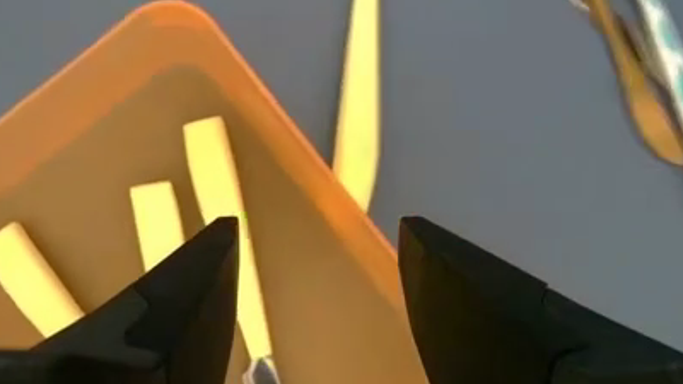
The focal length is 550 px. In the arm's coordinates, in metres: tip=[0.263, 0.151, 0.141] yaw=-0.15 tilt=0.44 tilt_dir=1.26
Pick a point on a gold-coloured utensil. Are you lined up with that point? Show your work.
Gold-coloured utensil: at (661, 135)
Going straight down, the gripper lands at: (265, 210)
Gap right in the image: about 0.196 m
Gap up in the image: about 0.036 m
Image right, in the arm's axes = (cos(yaw), sin(yaw)) = (cos(-0.15), sin(-0.15)) = (0.989, -0.149)
Image up, in the arm's axes = (-sin(yaw), cos(yaw)) = (0.149, 0.989)
Move = gap right * image right + gap up * image up = 0.196 * (0.989, -0.149) + 0.036 * (0.149, 0.989) = (0.199, 0.006) m
New position = tip + move = (0.263, 0.151) + (0.199, 0.006) = (0.462, 0.157) m
Length of the move = sqrt(0.199^2 + 0.006^2) = 0.199 m
Lined up (within 0.02 m)? 0.199 >= 0.02, so no
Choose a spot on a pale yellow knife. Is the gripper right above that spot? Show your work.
Pale yellow knife: at (357, 111)
Going straight down, the gripper lands at: (265, 210)
Gap right in the image: about 0.042 m
Gap up in the image: about 0.045 m
Image right, in the arm's axes = (cos(yaw), sin(yaw)) = (cos(-0.15), sin(-0.15)) = (0.989, -0.149)
Image up, in the arm's axes = (-sin(yaw), cos(yaw)) = (0.149, 0.989)
Move = gap right * image right + gap up * image up = 0.042 * (0.989, -0.149) + 0.045 * (0.149, 0.989) = (0.048, 0.038) m
New position = tip + move = (0.263, 0.151) + (0.048, 0.038) = (0.311, 0.189) m
Length of the move = sqrt(0.048^2 + 0.038^2) = 0.061 m
Lined up (within 0.02 m)? 0.061 >= 0.02, so no
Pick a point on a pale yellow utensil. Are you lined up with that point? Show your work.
Pale yellow utensil: at (24, 273)
Going straight down, the gripper lands at: (265, 210)
Gap right in the image: about -0.103 m
Gap up in the image: about -0.026 m
Image right, in the arm's axes = (cos(yaw), sin(yaw)) = (cos(-0.15), sin(-0.15)) = (0.989, -0.149)
Image up, in the arm's axes = (-sin(yaw), cos(yaw)) = (0.149, 0.989)
Move = gap right * image right + gap up * image up = -0.103 * (0.989, -0.149) + (-0.026) * (0.149, 0.989) = (-0.106, -0.010) m
New position = tip + move = (0.263, 0.151) + (-0.106, -0.010) = (0.157, 0.141) m
Length of the move = sqrt((-0.106)^2 + (-0.010)^2) = 0.106 m
Lined up (within 0.02 m)? 0.106 >= 0.02, so no
